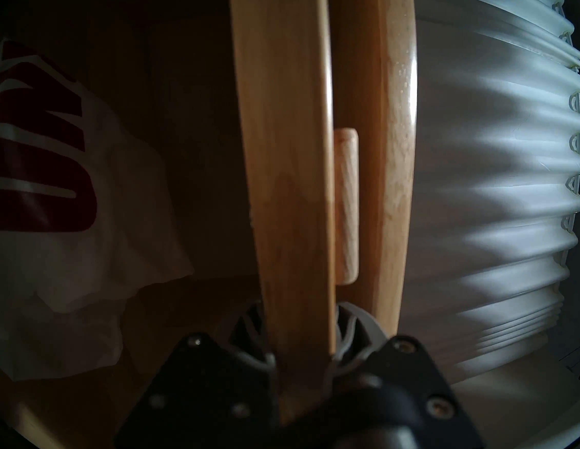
Find the depth of the spot at pixel <511, 272>.
=> 114.1 centimetres
please estimate depth for the spot at pixel <172, 44>
=> 28.9 centimetres
how far the spot at pixel <172, 44> from the spot at pixel <526, 132>
=> 141.6 centimetres
What's the depth to the spot at pixel <290, 201>?
=> 6.2 centimetres
The spot at pixel <237, 319> vs the spot at pixel <526, 132>, which is nearer the lens?
=> The spot at pixel <237, 319>
Find the depth of the spot at pixel <441, 99>.
=> 87.6 centimetres
